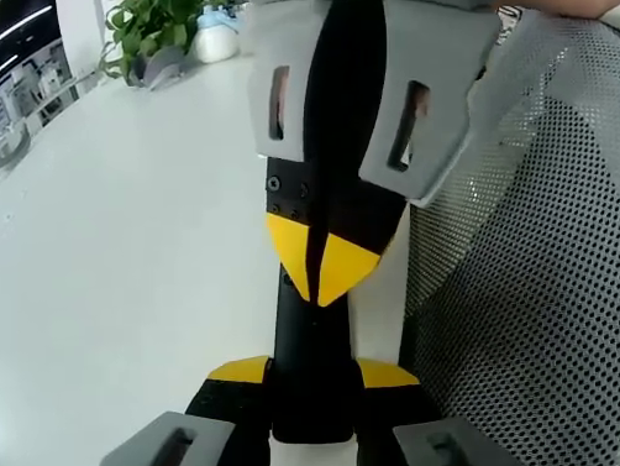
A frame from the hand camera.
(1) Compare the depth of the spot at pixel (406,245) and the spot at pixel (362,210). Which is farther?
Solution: The spot at pixel (406,245)
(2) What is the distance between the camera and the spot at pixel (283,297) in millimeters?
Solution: 140 millimeters
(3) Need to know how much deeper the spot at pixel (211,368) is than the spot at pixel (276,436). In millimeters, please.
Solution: 38 millimeters
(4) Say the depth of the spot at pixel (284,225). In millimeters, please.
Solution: 116 millimeters
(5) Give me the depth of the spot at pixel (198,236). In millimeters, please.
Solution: 183 millimeters
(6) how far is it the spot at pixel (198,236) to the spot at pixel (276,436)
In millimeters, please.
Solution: 146 millimeters
